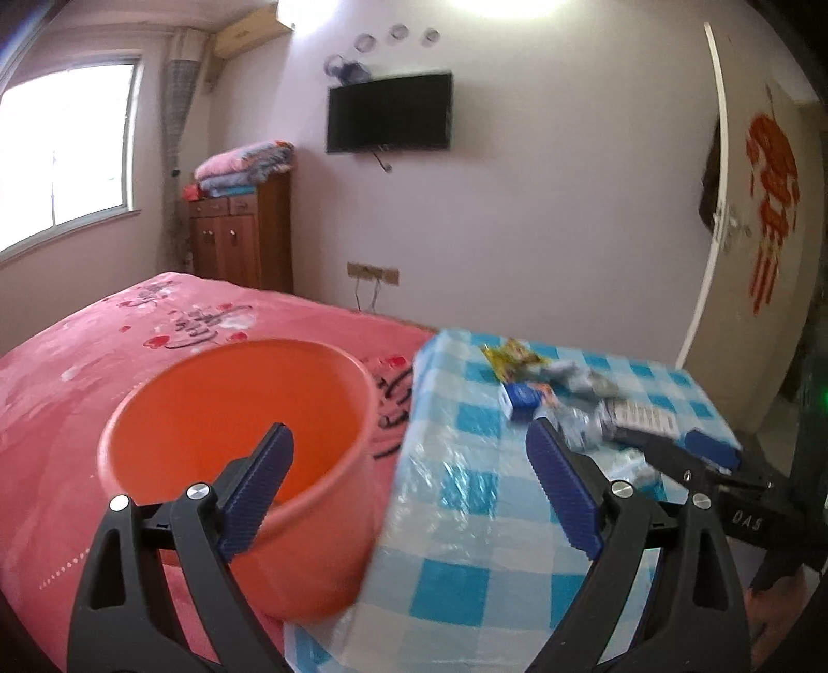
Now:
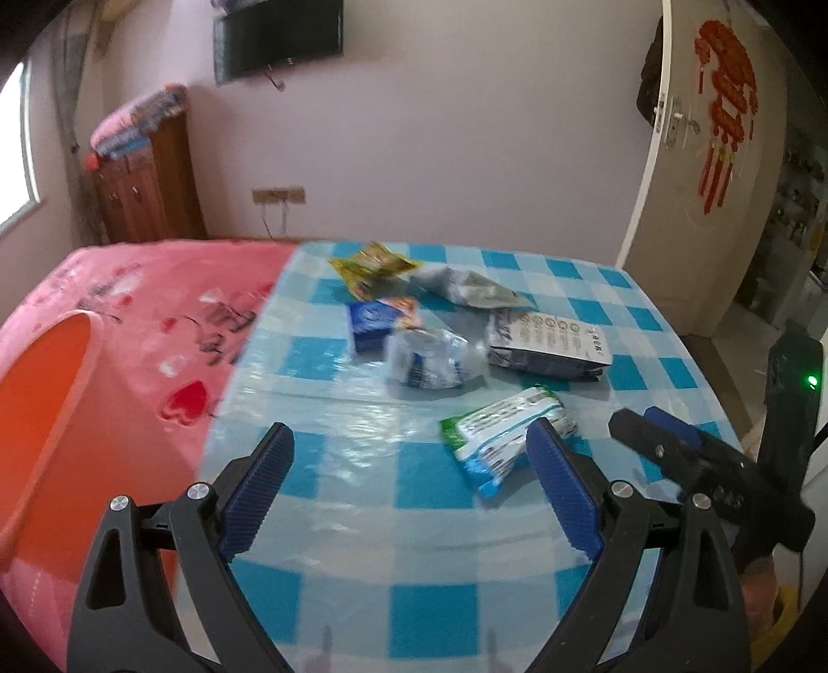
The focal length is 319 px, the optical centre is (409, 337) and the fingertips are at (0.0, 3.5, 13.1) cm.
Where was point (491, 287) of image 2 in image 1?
[603, 381]
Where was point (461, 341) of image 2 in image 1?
[584, 418]
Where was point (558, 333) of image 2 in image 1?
[646, 416]
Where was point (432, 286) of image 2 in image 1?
[556, 376]
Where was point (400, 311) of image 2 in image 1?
[542, 393]
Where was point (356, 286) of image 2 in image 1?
[504, 371]
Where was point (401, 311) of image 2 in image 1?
[543, 393]
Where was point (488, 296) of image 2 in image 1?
[603, 387]
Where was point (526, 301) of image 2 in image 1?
[624, 393]
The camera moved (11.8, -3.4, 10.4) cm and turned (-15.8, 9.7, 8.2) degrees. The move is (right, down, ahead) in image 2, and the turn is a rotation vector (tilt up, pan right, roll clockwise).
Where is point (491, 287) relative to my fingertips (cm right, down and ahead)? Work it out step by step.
Match in image 1: (603, 381)
Lens distortion: too large to triangulate
Depth by eye ~ 31.3 cm
Right of the camera ~ 8.3 cm
Down from the camera ~ -5.1 cm
Offset = (right, down, depth) - fingertips = (8.3, -5.1, 31.3) - (0.0, 3.5, 13.1) = (8.3, -8.6, 18.2) cm
Is that point where the fingertips would close? no
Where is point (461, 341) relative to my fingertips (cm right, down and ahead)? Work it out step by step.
Match in image 1: (584, 418)
Lens distortion: too large to triangulate
Depth by eye ~ 28.8 cm
Right of the camera = (x - centre x) * depth / focal length = (461 - 409) * 28.8 / 319 = 4.7 cm
Down from the camera = (y - centre y) * depth / focal length = (341 - 337) * 28.8 / 319 = 0.4 cm
Offset = (right, down, depth) - fingertips = (4.7, 0.4, 28.8) - (0.0, 3.5, 13.1) = (4.7, -3.1, 15.7) cm
Is that point where the fingertips would close? no
